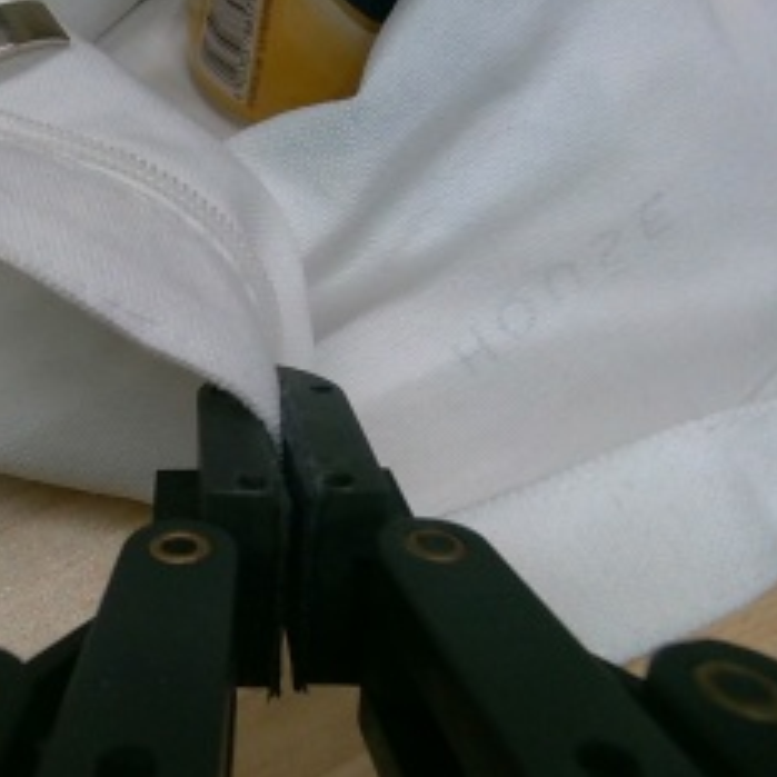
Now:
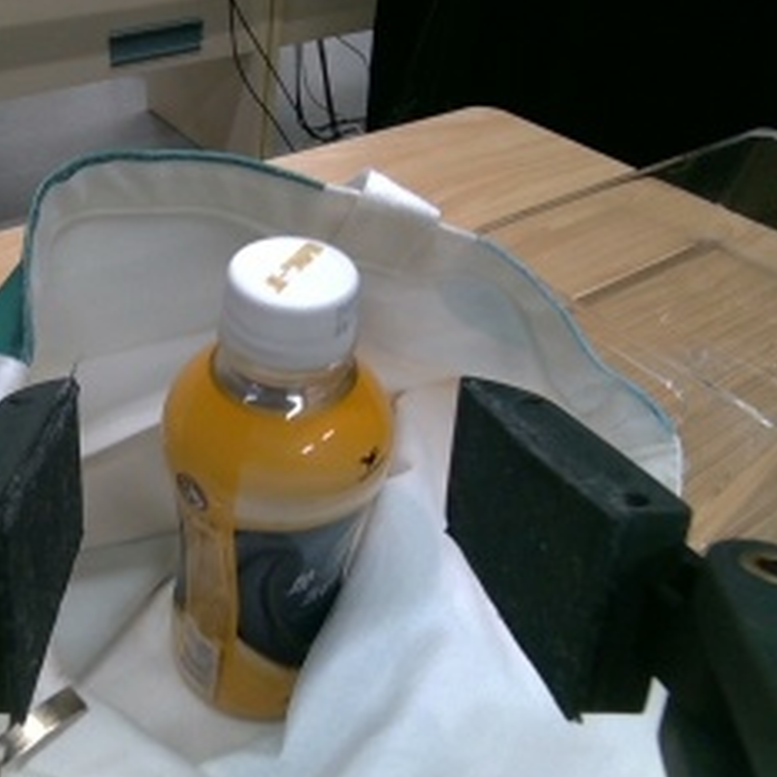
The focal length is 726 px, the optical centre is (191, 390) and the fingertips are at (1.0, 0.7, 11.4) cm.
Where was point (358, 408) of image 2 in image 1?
out of view
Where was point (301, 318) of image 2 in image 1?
out of view
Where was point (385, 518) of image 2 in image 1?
out of view
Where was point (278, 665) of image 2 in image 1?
[351, 22]
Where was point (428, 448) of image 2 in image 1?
out of view
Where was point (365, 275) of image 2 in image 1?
out of view
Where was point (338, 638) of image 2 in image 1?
out of view
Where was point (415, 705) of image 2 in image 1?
[567, 58]
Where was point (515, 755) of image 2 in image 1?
[703, 148]
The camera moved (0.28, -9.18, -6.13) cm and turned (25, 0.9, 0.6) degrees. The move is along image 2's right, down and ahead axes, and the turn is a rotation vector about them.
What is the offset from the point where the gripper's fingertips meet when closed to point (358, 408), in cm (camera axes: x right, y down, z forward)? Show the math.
Match in image 1: out of view, so can't triangulate
Estimated depth ≈ 17.3 cm
Right of the camera = (x - centre x) × depth / focal length = (358 - 191) × 17.3 / 726 = 4.0 cm
Down from the camera = (y - centre y) × depth / focal length = (408 - 390) × 17.3 / 726 = 0.4 cm
Offset = (right, down, depth) - fingertips = (4.0, 0.4, 17.3) - (1.0, 0.7, 11.4) = (3.0, -0.3, 5.9) cm
Between the fingers? no
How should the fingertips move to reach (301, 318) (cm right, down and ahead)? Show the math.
Match in image 1: out of view, so can't triangulate
Estimated depth ≈ 15.1 cm
Right of the camera = (x - centre x) × depth / focal length = (301 - 191) × 15.1 / 726 = 2.3 cm
Down from the camera = (y - centre y) × depth / focal length = (318 - 390) × 15.1 / 726 = -1.5 cm
Offset = (right, down, depth) - fingertips = (2.3, -1.5, 15.1) - (1.0, 0.7, 11.4) = (1.3, -2.2, 3.7) cm
Between the fingers? no
